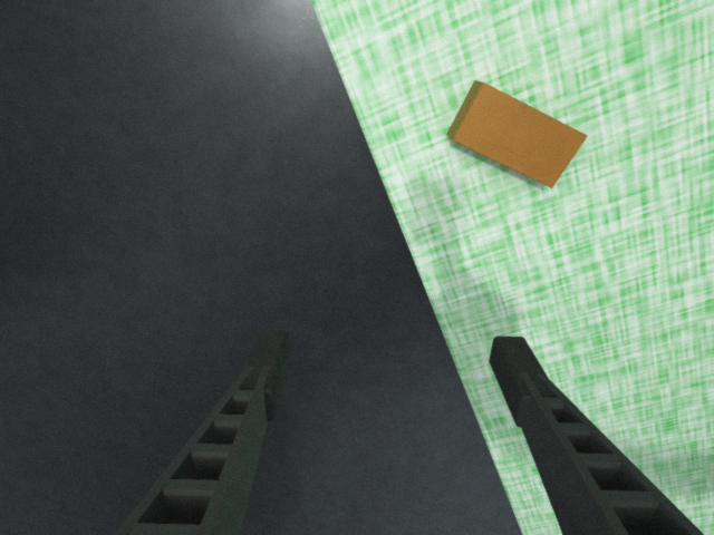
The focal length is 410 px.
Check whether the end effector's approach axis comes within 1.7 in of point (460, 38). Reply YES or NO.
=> NO.
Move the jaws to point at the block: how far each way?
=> Right: 3.2 in / up: 1.8 in.
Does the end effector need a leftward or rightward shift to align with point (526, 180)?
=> Right.
